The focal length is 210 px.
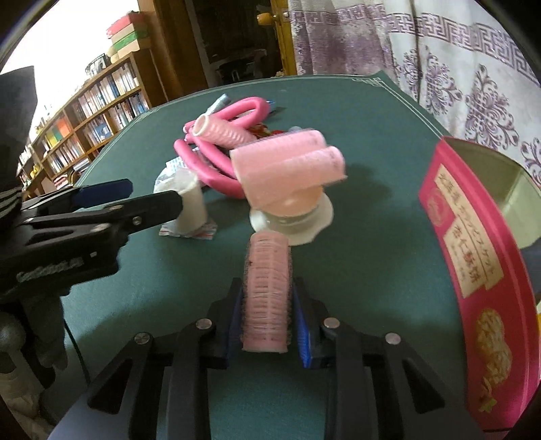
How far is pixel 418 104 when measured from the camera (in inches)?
11.55

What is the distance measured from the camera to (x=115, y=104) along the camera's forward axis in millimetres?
972

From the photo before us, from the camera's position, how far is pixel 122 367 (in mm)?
47

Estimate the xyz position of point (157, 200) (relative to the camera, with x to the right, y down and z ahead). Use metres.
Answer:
(-0.070, -0.019, 0.118)

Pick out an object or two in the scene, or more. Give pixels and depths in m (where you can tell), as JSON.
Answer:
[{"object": "open pink tin box", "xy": [473, 257]}, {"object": "pale pink hair roller", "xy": [268, 288], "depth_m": 0.107}]

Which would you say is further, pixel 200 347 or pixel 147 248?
pixel 147 248

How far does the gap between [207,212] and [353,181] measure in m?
0.14

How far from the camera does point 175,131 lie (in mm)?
329

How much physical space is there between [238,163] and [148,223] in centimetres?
7.2

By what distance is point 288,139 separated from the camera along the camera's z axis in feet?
0.48

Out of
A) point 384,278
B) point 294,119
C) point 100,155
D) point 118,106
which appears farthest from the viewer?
point 118,106

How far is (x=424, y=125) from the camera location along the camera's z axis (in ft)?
0.79

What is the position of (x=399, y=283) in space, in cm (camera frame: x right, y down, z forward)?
(8.9, 3.6, 11.6)

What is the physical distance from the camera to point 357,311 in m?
0.11

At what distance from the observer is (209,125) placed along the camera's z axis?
175mm

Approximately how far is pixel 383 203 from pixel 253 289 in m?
0.13

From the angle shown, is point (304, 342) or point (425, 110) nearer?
point (304, 342)

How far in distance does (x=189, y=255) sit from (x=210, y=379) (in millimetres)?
97
